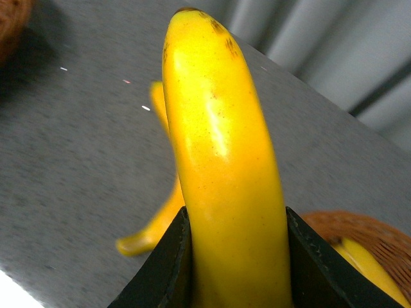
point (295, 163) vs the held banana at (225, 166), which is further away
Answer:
Point (295, 163) sits farther back.
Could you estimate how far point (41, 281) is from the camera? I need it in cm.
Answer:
20.4 centimeters or so.
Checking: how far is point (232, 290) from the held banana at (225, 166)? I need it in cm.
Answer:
It comes to 3.7 centimeters.
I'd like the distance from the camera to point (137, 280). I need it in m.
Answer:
Looks like 0.063 meters.
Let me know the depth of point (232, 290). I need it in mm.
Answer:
The depth is 75 millimeters.
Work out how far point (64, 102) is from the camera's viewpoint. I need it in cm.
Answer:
It's roughly 27.9 centimeters from the lens.
